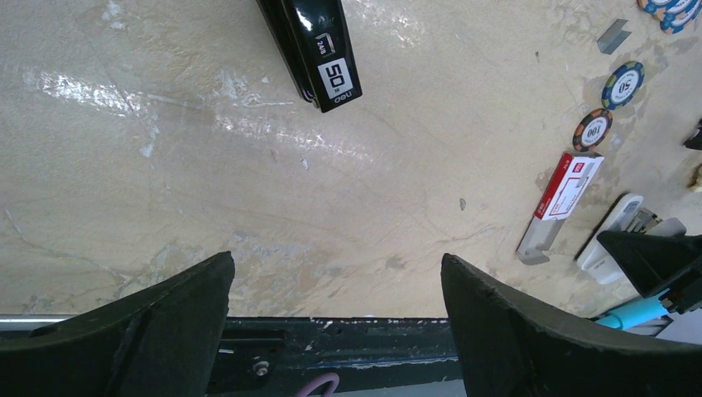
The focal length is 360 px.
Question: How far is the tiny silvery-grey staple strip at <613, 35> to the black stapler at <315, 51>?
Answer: 236 mm

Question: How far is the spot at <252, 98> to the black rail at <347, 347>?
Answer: 266 mm

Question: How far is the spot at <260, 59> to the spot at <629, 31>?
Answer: 274 mm

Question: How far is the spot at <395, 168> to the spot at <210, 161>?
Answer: 125 mm

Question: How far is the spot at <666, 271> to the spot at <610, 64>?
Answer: 210 mm

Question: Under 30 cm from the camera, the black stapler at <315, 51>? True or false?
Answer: true

